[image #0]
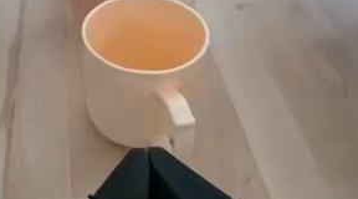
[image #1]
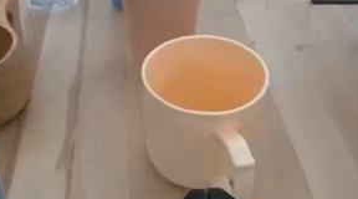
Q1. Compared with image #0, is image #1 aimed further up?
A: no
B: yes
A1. B: yes

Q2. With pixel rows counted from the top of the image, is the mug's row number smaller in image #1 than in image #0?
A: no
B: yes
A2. A: no

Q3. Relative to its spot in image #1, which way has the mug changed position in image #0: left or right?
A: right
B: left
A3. B: left

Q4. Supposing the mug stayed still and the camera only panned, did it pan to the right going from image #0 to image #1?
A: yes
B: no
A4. B: no

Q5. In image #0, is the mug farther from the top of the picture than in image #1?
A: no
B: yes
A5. A: no

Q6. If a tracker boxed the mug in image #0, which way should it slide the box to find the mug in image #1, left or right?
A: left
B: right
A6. B: right

